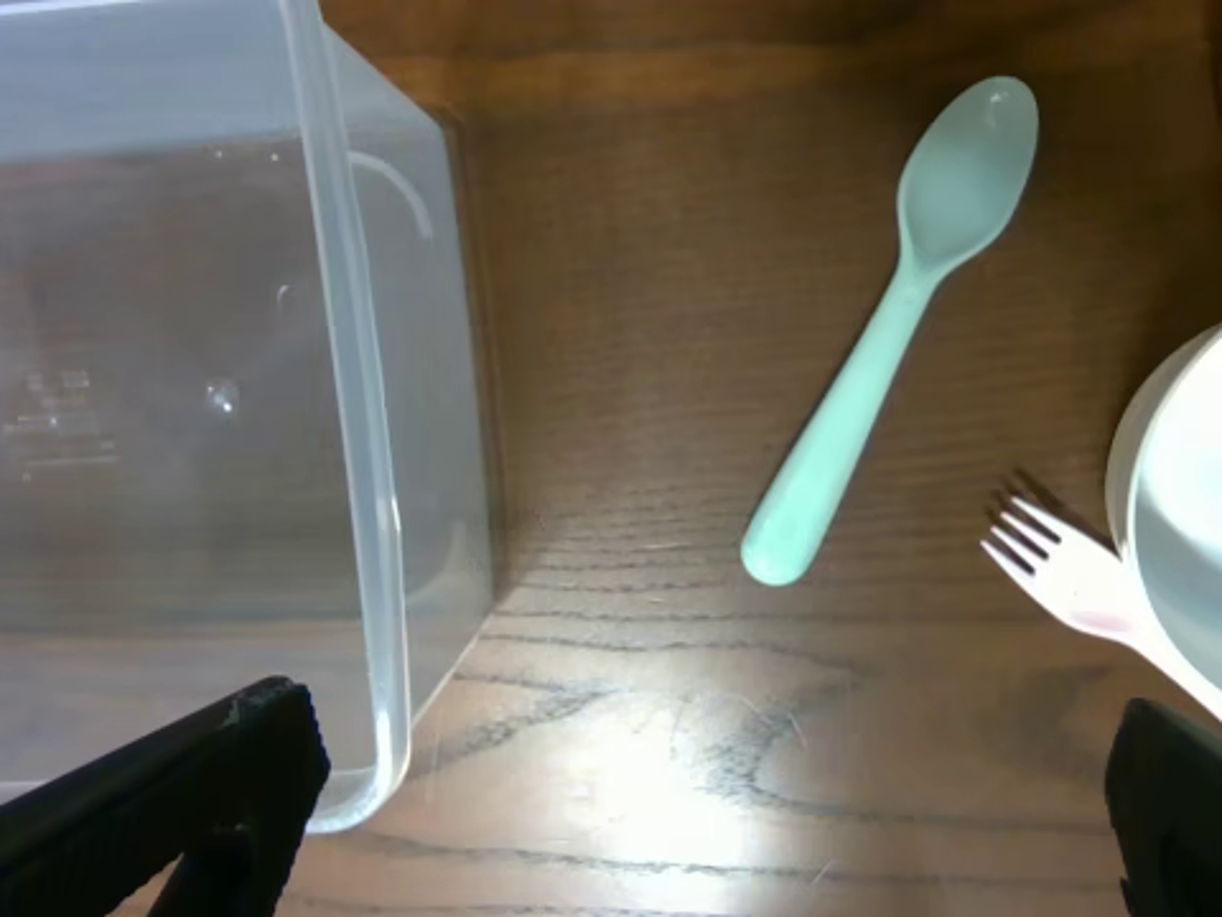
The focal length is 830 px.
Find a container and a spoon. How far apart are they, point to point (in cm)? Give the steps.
Container: at (192, 523), depth: about 27.8 cm
Spoon: at (968, 166), depth: about 23.3 cm
Difference in the image plane: about 26.9 cm
Depth difference = 27.8 - 23.3 = 4.5 cm
Distance = sqrt(difference in the image plane^2 + depth difference^2) = sqrt(26.9^2 + 4.5^2) = 27.3 cm
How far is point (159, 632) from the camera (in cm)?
28.5
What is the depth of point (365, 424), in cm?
16.3
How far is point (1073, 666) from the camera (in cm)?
25.9
